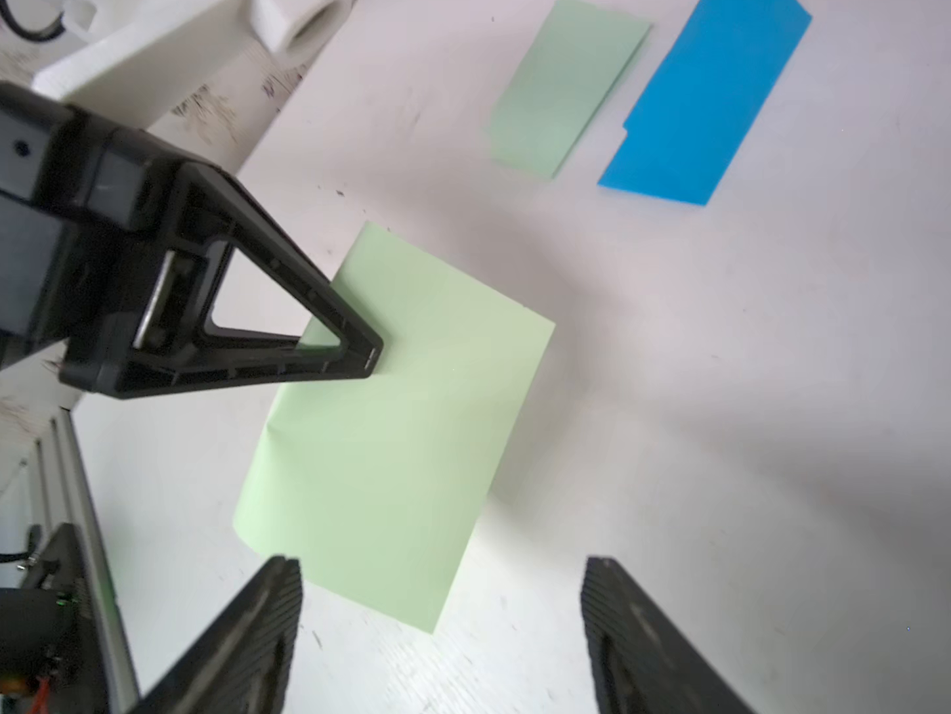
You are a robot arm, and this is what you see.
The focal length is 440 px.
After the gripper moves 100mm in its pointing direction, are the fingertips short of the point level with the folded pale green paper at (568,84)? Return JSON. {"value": true}
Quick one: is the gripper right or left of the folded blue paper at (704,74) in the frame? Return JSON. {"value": "left"}
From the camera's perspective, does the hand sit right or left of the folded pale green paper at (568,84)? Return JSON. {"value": "left"}
